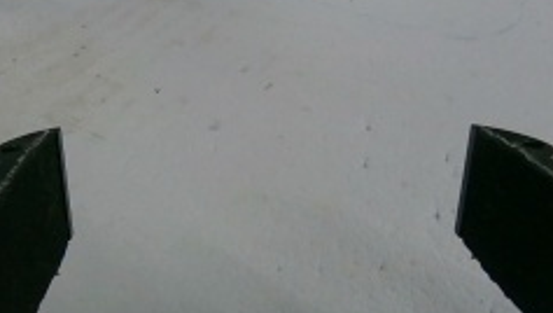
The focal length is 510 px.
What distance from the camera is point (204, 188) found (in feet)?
0.525

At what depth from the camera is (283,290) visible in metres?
0.136

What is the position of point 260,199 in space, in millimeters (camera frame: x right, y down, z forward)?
(-6, 13, 159)

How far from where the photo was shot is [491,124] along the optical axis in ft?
0.634

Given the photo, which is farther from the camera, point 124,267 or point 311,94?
point 311,94

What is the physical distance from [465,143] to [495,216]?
0.316 feet

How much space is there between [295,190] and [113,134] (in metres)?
0.067

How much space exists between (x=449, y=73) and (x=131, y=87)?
129 millimetres

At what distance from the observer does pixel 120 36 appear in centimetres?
22.3

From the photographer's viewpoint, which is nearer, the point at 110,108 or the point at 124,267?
the point at 124,267

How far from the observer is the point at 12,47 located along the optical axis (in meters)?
0.211

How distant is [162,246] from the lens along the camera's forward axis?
0.143 meters

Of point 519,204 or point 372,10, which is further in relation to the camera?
point 372,10

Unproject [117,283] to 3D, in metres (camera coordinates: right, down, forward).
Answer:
(-0.043, 0.034, 0.133)

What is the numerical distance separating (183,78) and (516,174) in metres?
0.142

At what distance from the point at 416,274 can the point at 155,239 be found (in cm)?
7.2

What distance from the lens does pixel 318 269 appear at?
5.58 inches

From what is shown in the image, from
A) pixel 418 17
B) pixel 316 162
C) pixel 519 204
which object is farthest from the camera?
pixel 418 17

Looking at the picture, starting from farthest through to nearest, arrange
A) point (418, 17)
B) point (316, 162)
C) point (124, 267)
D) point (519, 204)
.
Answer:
point (418, 17), point (316, 162), point (124, 267), point (519, 204)

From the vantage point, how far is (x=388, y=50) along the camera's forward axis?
0.226 meters

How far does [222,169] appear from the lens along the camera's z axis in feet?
0.547

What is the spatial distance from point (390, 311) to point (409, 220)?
32 mm

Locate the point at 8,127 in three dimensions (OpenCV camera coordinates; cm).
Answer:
(-9.8, -1.0, 17.4)
